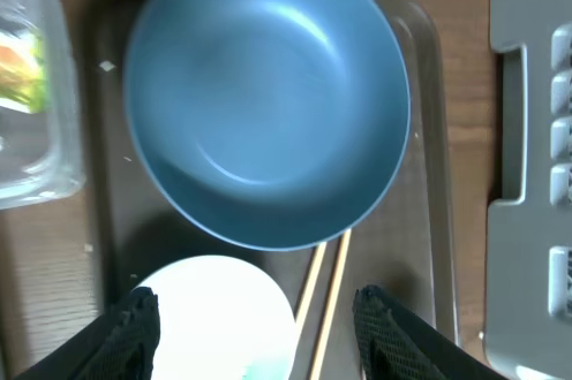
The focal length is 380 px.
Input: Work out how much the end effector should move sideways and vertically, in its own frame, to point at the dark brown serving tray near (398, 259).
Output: right: 5.1 in, down: 5.7 in
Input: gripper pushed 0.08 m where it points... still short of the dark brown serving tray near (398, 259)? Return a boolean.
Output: true
